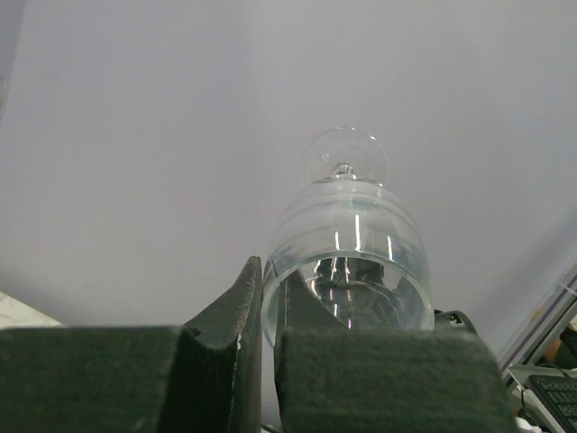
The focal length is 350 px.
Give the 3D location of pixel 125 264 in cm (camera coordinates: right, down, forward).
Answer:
(-32.5, 8.6, 68.8)

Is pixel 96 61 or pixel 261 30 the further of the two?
pixel 96 61

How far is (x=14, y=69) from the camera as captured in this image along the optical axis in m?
0.614

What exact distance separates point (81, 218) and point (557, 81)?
0.837 metres

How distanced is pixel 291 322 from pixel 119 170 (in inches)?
25.65

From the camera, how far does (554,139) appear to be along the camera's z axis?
53.7 centimetres

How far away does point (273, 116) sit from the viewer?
0.577 meters

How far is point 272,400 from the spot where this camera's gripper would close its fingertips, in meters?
0.092

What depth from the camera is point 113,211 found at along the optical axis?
66.4 cm

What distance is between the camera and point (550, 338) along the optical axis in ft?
1.940

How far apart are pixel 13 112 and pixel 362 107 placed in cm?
62.4

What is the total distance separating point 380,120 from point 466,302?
0.358 m

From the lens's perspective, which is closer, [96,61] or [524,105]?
[524,105]

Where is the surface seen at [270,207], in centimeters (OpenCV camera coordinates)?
(-3.8, -2.4, 62.0)

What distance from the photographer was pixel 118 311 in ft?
2.353

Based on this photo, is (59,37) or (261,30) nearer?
(261,30)

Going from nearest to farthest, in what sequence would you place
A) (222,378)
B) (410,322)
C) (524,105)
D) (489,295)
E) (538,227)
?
(222,378) < (410,322) < (524,105) < (538,227) < (489,295)

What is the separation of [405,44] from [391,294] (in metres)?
0.494

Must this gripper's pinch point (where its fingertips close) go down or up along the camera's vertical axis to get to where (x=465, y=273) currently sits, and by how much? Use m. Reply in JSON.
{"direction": "down", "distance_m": 0.074}

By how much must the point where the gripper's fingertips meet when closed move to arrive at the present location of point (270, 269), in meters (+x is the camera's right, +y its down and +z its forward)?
(-0.001, 0.000, -0.013)

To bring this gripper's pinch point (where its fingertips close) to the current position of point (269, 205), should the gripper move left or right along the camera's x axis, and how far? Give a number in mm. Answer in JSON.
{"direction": "left", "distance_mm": 33}

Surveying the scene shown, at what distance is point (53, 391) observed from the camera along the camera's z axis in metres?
0.030

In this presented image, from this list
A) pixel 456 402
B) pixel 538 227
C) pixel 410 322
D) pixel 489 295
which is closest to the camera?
pixel 456 402

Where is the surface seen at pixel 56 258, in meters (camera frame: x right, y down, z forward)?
(-0.475, 0.076, 0.706)

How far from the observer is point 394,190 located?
0.587m

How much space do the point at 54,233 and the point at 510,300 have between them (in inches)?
34.18

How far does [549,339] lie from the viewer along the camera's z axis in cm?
59.2
